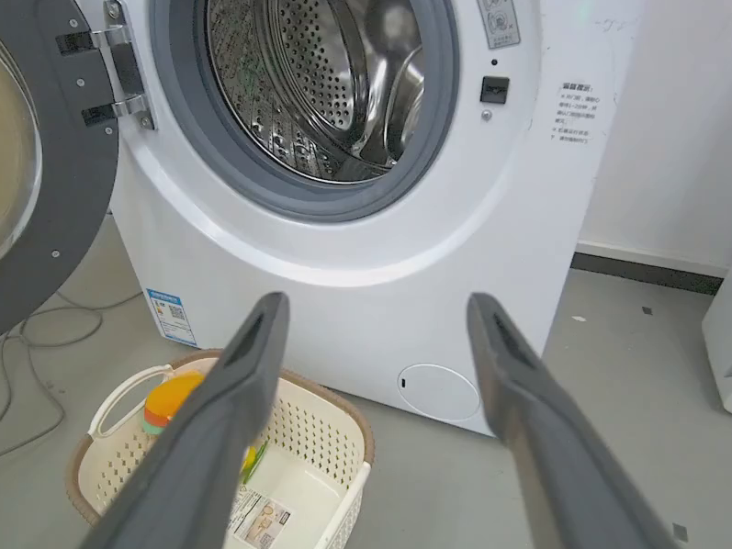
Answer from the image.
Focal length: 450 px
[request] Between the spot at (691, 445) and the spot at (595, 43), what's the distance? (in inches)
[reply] 24.0 inches
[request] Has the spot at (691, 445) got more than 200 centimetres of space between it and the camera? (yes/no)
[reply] No
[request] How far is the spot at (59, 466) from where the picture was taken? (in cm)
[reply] 64.1 centimetres
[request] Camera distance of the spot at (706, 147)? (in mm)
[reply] 770 millimetres
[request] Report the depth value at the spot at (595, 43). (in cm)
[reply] 33.3 centimetres
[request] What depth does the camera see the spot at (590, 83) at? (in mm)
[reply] 348 millimetres
